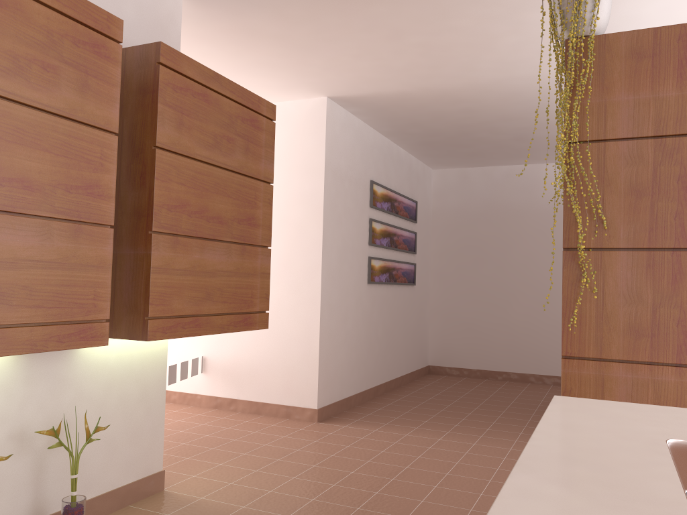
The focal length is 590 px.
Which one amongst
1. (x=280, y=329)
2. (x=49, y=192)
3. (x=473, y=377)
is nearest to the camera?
(x=49, y=192)

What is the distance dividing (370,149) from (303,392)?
2281 millimetres

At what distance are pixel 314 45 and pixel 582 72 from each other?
6.21 ft

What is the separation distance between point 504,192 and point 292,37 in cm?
412

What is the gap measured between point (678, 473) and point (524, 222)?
20.6 feet

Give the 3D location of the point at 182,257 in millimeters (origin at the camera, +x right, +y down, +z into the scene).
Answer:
(-680, -1, 2517)

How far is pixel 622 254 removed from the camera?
2.14 meters

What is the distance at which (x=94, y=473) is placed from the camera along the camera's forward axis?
2567 mm

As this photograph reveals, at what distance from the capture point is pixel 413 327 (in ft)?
21.9

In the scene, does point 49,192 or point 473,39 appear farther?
point 473,39

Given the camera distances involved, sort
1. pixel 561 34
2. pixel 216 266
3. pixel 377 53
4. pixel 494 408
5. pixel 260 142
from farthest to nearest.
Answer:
pixel 494 408 → pixel 377 53 → pixel 260 142 → pixel 216 266 → pixel 561 34

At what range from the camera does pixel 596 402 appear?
1.33 m

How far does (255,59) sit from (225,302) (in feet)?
6.08

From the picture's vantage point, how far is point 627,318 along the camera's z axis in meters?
2.12

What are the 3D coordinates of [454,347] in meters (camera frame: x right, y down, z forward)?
(1.33, 1.07, 7.11)

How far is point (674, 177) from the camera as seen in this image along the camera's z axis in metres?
2.08

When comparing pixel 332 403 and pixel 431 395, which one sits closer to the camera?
pixel 332 403

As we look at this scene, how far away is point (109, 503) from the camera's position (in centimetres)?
263

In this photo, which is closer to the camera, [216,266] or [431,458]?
[216,266]

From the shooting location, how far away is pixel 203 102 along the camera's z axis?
264cm

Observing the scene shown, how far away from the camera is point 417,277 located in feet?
22.3

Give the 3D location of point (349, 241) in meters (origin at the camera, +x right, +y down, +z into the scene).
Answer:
(0.05, -0.14, 5.02)

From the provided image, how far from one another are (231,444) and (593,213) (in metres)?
2.69
